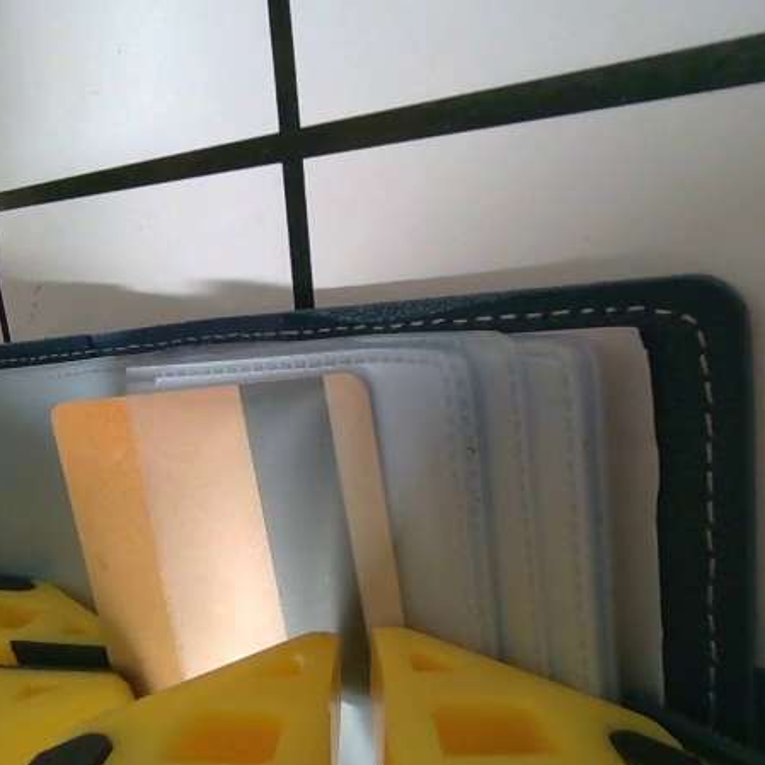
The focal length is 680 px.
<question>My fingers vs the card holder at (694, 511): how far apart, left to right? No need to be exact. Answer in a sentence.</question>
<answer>The left/right gap between the gripper fingers and the card holder at (694, 511) measures 0.03 m to the right.</answer>
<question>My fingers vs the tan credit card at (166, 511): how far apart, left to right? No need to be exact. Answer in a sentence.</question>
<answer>The left/right gap between the gripper fingers and the tan credit card at (166, 511) measures 0.03 m to the left.</answer>
